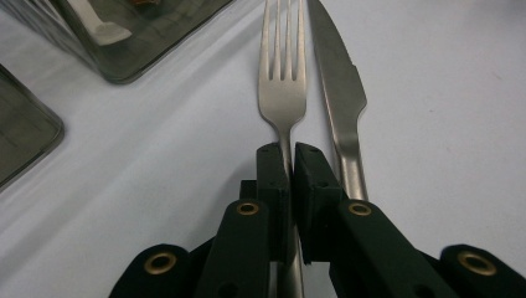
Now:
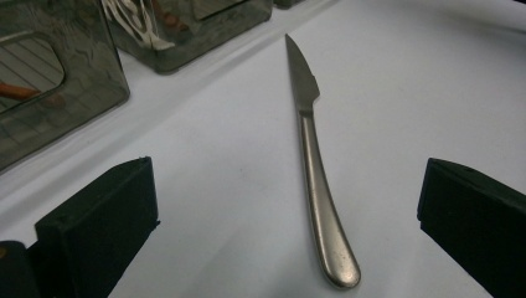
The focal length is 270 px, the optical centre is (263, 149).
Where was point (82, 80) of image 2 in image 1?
out of view
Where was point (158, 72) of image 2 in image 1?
[110, 81]
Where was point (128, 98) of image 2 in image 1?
[62, 136]
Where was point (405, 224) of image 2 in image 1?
out of view
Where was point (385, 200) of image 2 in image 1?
out of view
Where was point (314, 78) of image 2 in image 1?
[356, 71]
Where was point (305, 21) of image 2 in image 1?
out of view
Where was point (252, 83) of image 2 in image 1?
[257, 89]
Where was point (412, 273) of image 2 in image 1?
out of view
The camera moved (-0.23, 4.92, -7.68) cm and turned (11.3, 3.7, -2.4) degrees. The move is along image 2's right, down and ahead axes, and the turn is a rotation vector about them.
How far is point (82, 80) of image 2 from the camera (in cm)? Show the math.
Match in image 1: out of view, so can't triangulate
Estimated depth ≈ 15.3 cm
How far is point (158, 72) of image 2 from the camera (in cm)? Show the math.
Match in image 1: (110, 81)
Lens distortion: small
With the camera's turn undone = (110, 81) rotated by (-11.3, -3.7, 2.4) degrees = (93, 127)
Parallax in x = 93 - 158 = -65 px
Pixels from centre = 93 - 263 = -170 px
Depth = (focal length × move right - pixels from centre × move ahead) / parallax = (270 × (-0.23) - (-170) × (-7.68)) / (-65) = (-62.1 - 1305.6) / (-65) = -1367.7 / (-65) = 21.0 cm
